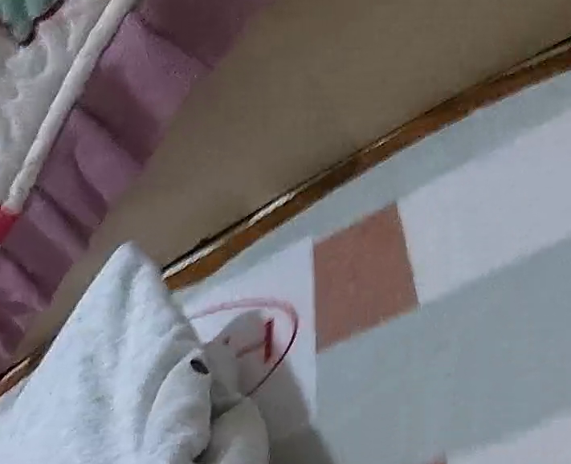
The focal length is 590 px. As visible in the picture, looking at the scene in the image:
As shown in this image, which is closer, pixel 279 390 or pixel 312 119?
pixel 279 390

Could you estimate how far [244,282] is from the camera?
29.2 centimetres

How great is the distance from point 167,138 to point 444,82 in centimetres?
14.1

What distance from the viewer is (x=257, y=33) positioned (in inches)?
10.41

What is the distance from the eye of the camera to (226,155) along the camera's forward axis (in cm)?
30.8

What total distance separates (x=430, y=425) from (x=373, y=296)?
0.218 ft

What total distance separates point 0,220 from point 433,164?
24.6cm

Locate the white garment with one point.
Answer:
[112, 393]

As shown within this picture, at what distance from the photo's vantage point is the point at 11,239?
1.117 ft

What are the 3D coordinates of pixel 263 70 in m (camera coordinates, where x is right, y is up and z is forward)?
(-0.009, 0.077, 0.278)

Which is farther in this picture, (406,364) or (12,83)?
(12,83)

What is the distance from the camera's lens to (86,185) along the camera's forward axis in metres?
0.32

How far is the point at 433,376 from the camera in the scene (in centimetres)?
18.1

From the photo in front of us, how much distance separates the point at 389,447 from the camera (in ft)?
0.56

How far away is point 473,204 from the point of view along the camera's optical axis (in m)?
0.23

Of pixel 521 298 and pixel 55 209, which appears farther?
pixel 55 209

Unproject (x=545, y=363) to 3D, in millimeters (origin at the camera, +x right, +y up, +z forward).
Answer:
(76, -34, 158)

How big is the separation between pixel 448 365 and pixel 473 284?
1.27 inches
